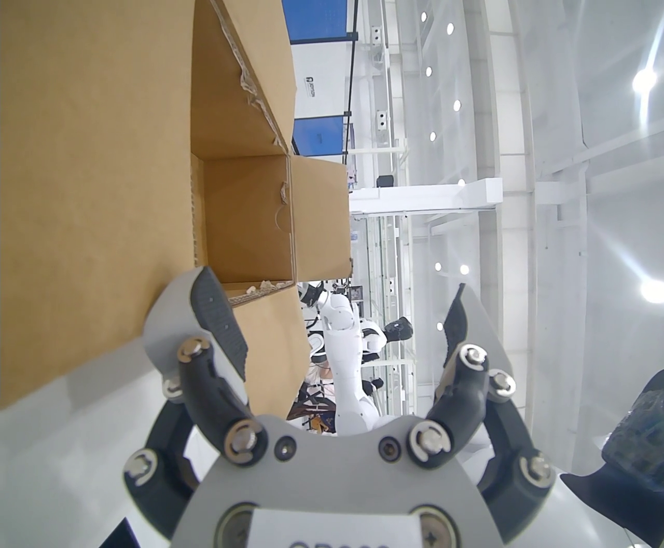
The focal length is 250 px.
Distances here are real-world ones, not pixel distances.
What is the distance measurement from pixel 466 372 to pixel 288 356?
26.4 centimetres

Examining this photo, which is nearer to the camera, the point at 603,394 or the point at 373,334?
the point at 373,334

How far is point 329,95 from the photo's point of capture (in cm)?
314.5

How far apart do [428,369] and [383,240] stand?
362.9 centimetres

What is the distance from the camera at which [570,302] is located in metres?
3.853

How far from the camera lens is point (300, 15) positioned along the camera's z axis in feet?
6.834

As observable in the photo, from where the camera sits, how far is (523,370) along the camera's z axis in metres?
4.666

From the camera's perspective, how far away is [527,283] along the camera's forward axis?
4490 mm

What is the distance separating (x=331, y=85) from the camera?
2.992 metres

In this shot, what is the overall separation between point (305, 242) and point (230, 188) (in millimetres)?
163

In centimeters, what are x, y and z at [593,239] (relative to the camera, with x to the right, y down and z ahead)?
(381.5, -51.2, 346.2)

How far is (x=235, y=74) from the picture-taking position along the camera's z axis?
0.798 feet

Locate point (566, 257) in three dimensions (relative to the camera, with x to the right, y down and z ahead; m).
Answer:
(3.749, -0.263, 3.897)

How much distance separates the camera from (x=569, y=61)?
3287 millimetres

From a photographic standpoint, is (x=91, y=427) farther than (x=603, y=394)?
No

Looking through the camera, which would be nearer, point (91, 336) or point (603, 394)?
point (91, 336)

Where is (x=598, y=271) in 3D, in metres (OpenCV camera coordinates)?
(3.854, -0.036, 3.410)

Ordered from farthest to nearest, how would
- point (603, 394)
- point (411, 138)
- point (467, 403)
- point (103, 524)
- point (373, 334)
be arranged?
point (411, 138) > point (603, 394) > point (373, 334) > point (103, 524) > point (467, 403)

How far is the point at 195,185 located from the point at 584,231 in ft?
16.850

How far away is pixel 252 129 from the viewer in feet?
1.129

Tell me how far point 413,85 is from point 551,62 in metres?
3.111

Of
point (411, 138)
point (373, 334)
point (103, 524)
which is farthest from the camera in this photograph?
point (411, 138)

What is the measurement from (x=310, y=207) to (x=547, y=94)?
5.609 m
